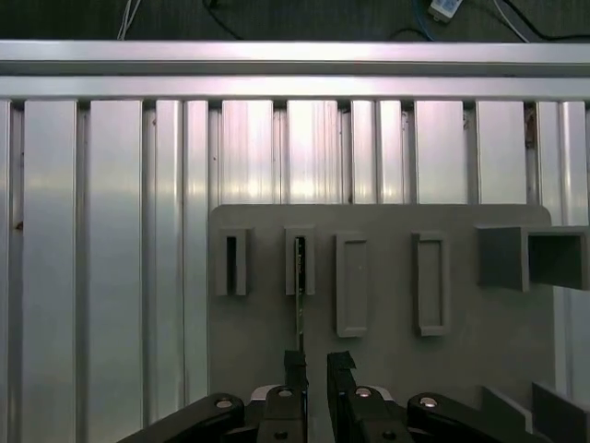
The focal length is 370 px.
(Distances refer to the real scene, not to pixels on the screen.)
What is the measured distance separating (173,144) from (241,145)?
42 mm

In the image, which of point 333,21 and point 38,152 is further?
point 333,21

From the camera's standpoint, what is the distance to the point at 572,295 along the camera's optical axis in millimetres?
227

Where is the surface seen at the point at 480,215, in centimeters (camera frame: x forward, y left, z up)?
(21.9, -11.3, 0.7)

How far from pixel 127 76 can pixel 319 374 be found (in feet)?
0.703

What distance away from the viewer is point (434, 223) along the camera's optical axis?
0.710 ft

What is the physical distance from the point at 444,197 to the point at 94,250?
0.215 meters

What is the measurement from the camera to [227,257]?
0.192m

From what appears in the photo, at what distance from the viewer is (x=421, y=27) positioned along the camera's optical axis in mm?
1087

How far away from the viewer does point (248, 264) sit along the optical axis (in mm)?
203

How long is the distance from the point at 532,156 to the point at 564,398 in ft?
0.470

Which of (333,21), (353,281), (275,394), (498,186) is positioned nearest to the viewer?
(275,394)

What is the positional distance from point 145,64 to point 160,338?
0.546ft

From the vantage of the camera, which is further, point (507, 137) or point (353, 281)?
point (507, 137)

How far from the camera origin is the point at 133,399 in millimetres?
215

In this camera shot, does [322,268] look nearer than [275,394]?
No

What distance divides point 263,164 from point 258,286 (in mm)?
73

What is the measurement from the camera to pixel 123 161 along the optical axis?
220 millimetres

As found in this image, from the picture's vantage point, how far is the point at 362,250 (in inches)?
8.15

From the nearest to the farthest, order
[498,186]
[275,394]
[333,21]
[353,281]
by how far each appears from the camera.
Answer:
[275,394] < [353,281] < [498,186] < [333,21]

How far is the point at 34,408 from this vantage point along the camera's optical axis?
212 millimetres

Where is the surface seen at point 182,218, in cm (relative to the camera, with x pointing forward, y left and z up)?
(22.2, 6.7, 0.5)

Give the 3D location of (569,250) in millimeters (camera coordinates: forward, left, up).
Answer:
(190, -145, -12)
